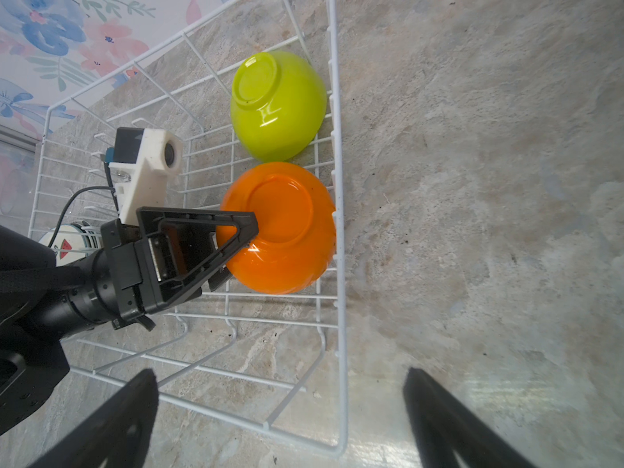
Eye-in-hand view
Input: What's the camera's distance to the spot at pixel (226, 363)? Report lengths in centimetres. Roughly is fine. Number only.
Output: 31
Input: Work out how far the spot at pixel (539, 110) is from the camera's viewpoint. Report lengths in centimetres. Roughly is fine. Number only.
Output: 24
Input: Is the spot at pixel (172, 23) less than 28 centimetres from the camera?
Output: nope
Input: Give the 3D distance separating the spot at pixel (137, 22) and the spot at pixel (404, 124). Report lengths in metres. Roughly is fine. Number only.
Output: 0.47
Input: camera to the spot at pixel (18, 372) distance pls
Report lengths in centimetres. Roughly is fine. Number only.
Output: 17
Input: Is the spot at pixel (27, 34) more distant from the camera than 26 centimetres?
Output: yep
